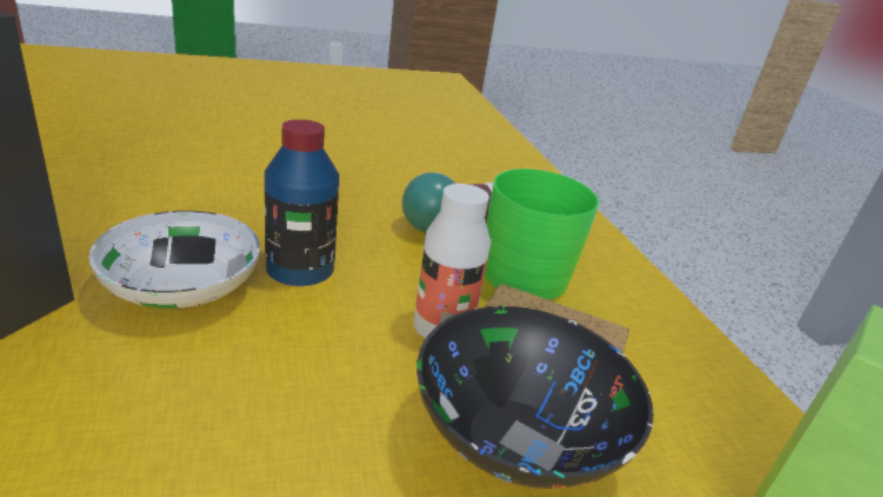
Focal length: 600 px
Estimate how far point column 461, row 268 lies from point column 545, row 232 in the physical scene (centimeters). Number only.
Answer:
9
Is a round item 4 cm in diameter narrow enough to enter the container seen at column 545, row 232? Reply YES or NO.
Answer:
YES
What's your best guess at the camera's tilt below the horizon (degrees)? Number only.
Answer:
30
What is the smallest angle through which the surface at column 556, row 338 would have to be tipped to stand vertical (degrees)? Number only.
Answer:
28
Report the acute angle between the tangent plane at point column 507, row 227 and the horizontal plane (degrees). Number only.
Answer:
88
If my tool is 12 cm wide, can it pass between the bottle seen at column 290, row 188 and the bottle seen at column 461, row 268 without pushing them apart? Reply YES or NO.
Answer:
NO
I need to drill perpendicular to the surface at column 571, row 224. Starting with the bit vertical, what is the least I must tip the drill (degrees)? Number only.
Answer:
89
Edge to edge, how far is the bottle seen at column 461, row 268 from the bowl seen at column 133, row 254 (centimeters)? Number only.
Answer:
12
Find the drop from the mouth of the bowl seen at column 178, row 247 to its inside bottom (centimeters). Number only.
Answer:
3
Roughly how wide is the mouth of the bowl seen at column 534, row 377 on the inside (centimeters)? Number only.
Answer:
13
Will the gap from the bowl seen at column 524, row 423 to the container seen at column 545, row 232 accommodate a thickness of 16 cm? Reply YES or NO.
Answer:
NO
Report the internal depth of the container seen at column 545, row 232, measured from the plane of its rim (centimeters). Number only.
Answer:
8
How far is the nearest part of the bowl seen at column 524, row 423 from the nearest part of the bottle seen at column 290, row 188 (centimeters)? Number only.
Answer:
13
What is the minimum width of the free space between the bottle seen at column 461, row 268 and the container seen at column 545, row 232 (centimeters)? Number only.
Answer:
5
